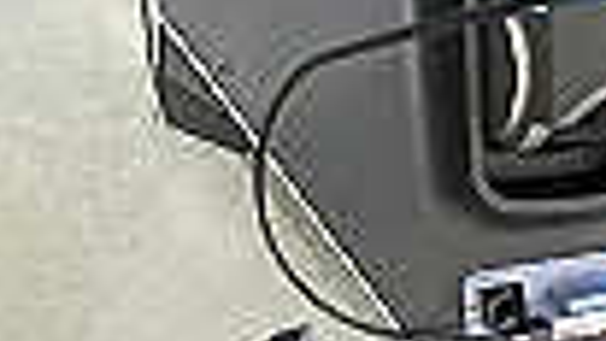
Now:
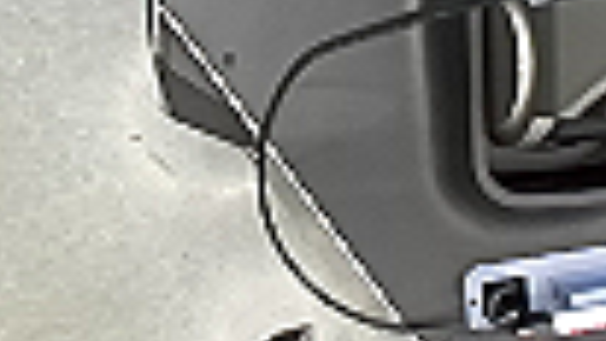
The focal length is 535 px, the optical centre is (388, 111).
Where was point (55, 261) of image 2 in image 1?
[56, 269]
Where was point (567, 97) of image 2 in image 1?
[565, 103]
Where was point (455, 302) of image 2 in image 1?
[454, 308]
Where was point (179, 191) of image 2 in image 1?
[178, 200]
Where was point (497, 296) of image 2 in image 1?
[496, 302]
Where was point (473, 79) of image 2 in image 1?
[469, 87]
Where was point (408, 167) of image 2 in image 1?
[406, 174]
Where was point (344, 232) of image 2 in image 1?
[341, 239]
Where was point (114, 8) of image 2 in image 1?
[112, 17]
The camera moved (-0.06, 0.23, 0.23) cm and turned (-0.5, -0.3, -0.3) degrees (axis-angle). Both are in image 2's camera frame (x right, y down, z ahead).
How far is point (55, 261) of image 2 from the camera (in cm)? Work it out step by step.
Same point in image 1: (56, 269)
Lens distortion: small
Without the rotation = (56, 269) rotated by (0.5, 0.3, 0.3) degrees = (60, 262)
Parallax in x = 60 - 55 = 5 px, too small to triangulate
Estimated depth ~ 66.3 cm
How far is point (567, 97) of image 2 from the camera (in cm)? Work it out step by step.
Same point in image 1: (565, 103)
Lens distortion: small
Without the rotation = (565, 103) rotated by (0.5, 0.3, 0.3) degrees = (568, 99)
Parallax in y = 99 - 97 = 2 px, too small to triangulate
Estimated depth ~ 34.7 cm
